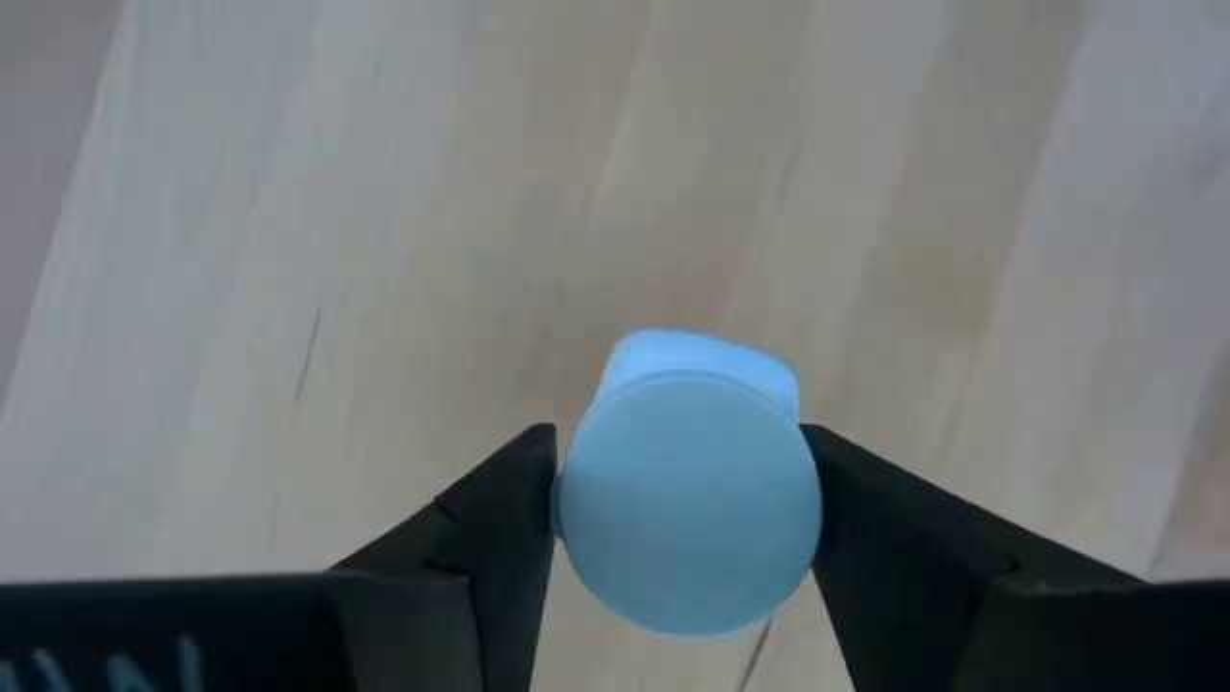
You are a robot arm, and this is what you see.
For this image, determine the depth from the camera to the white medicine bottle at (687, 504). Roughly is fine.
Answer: 0.09 meters.
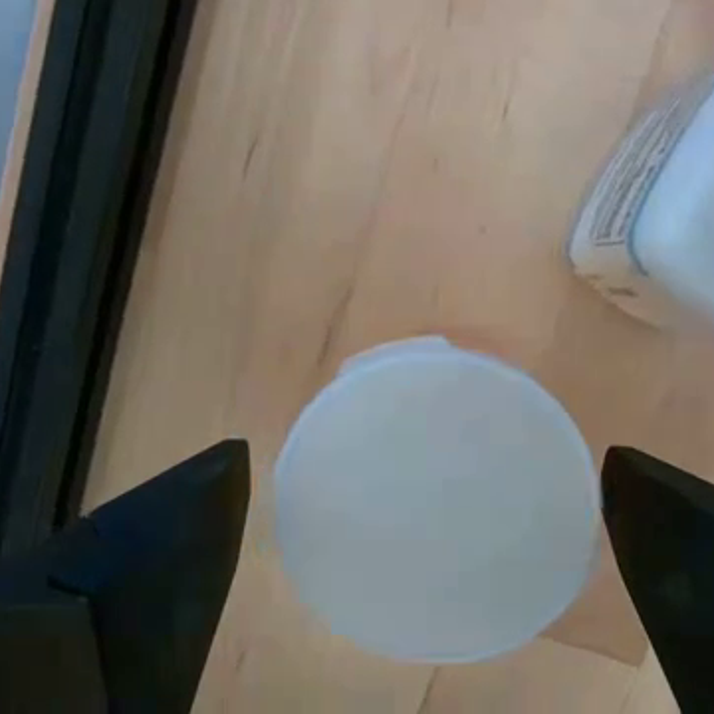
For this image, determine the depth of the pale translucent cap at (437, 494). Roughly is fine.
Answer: 0.08 meters.
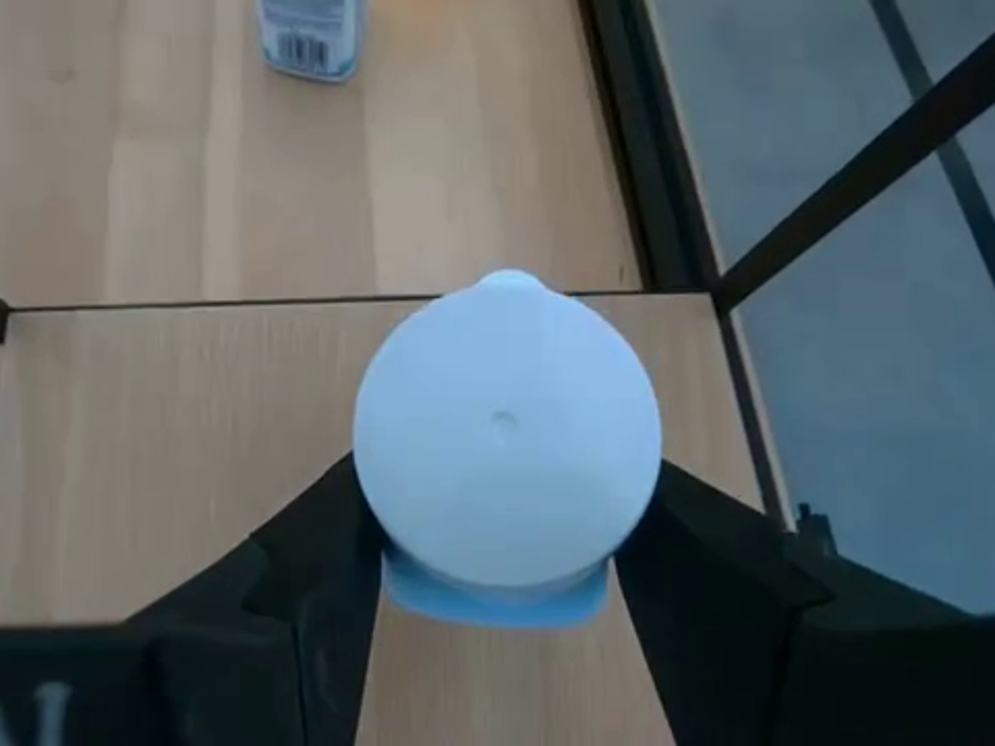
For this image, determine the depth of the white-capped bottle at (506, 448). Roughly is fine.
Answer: 0.08 meters.
